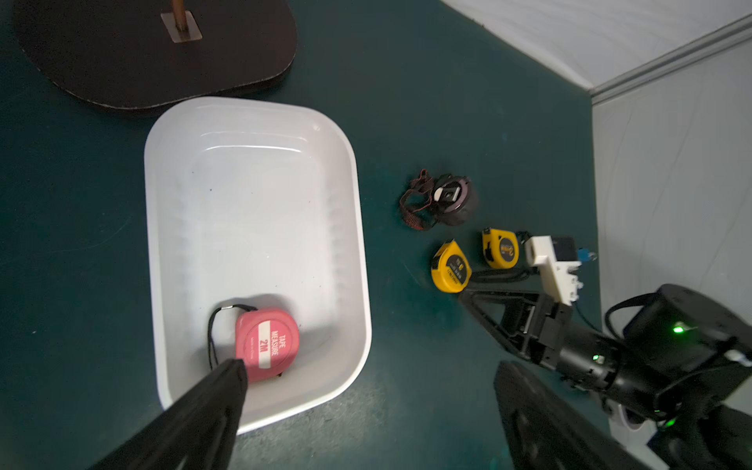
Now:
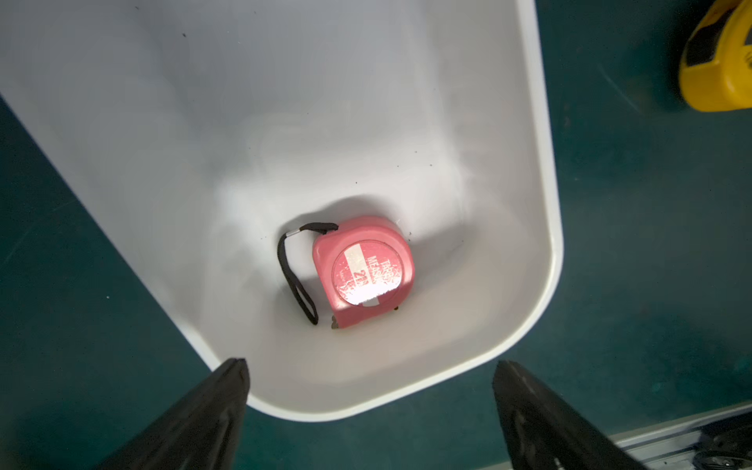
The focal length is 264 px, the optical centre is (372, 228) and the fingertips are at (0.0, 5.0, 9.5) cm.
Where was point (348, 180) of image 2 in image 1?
[271, 282]
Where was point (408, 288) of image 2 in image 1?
[291, 360]
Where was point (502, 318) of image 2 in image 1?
[335, 380]
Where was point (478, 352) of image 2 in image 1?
[315, 397]
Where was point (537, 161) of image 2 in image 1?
[362, 291]
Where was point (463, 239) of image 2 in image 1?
[330, 335]
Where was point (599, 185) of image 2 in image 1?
[404, 318]
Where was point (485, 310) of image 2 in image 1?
[328, 377]
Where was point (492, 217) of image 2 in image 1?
[346, 321]
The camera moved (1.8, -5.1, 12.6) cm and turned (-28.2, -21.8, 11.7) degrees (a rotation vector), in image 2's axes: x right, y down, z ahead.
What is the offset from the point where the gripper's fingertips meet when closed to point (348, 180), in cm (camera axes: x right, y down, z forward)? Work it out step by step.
In image 1: (271, 282)
Lens distortion: small, but non-square pixels can throw off triangulation
Depth by eye ≈ 15.7 cm
Right of the camera ≈ -1.4 cm
Down from the camera ≈ -2.7 cm
Offset = (right, down, depth) - fingertips = (-1.4, -2.7, 15.7) - (0.0, 5.0, 9.5) = (-1.4, -7.7, 6.2) cm
Is that point where the fingertips would close? no
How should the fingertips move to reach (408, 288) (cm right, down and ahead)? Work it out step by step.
In image 1: (291, 360)
Lens distortion: small, but non-square pixels can throw off triangulation
Depth by eye ≈ 16.2 cm
Right of the camera ≈ 2.2 cm
Down from the camera ≈ 3.5 cm
Offset = (right, down, depth) - fingertips = (2.2, 3.5, 16.2) - (0.0, 5.0, 9.5) = (2.2, -1.5, 6.7) cm
Is that point where the fingertips would close? no
